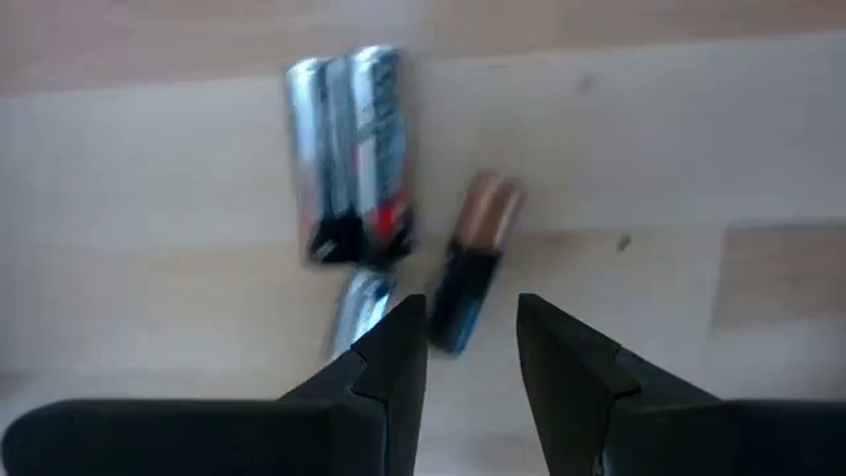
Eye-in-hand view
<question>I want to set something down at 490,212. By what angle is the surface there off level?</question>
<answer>5 deg</answer>
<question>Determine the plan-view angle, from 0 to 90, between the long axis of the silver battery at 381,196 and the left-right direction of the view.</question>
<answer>89 deg</answer>
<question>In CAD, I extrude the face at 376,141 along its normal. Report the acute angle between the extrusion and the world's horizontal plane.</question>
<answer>64 deg</answer>
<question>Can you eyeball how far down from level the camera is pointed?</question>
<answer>70 deg</answer>
